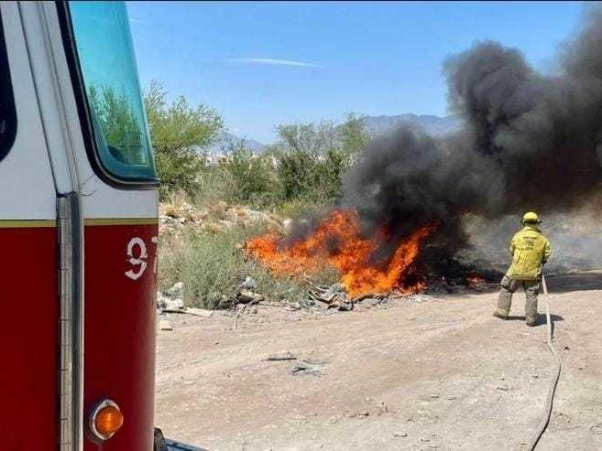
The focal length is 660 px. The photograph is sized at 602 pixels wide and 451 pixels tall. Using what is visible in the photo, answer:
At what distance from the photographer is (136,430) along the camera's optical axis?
218 centimetres

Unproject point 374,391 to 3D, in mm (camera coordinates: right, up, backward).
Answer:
(682, -1551, -6176)

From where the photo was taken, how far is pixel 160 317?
31.5ft

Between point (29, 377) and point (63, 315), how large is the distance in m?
0.19

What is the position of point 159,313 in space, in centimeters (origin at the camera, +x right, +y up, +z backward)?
(-210, -131, -988)

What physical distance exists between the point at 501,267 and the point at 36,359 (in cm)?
1529

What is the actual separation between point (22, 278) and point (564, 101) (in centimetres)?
1352

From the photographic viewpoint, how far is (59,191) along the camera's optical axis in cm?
186

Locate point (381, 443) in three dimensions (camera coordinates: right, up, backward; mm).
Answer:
(599, -1619, -4930)

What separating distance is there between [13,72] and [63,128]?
20cm

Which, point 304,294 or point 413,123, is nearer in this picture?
point 304,294

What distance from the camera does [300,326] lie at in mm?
9453

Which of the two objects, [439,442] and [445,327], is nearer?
[439,442]

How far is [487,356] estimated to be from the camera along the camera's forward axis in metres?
7.41

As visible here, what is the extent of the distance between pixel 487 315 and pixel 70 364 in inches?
339

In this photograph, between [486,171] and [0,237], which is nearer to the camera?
[0,237]

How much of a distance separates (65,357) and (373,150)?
1504 cm

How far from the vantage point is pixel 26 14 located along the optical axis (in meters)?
1.86

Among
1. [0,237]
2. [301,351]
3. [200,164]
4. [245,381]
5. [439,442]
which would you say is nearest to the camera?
[0,237]

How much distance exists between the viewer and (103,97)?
210cm

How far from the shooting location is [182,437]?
5035 millimetres

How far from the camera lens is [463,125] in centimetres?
1633

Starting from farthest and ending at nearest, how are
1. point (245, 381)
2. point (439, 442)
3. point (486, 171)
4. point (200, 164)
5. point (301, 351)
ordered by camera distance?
point (200, 164), point (486, 171), point (301, 351), point (245, 381), point (439, 442)
